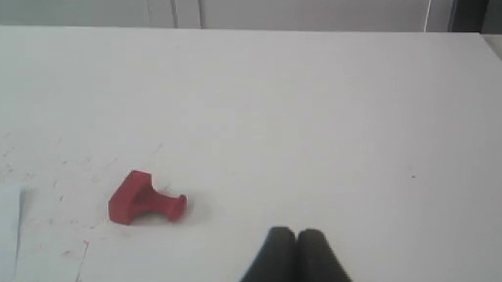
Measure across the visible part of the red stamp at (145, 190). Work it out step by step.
Actual span ~ 3.5 cm
Opposite edges: (144, 172), (148, 215)
Apparent span = sqrt((148 - 144)**2 + (215 - 172)**2) = 43 px
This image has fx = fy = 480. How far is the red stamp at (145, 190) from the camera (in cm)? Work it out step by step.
Distance = focal length * actual span / apparent span = 480 * 3.5 / 43 = 39.1 cm
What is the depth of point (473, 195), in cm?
40.8
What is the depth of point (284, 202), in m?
0.402
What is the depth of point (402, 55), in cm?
63.6
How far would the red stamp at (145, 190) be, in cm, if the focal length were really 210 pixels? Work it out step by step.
Distance = focal length * actual span / apparent span = 210 * 3.5 / 43 = 17.1 cm
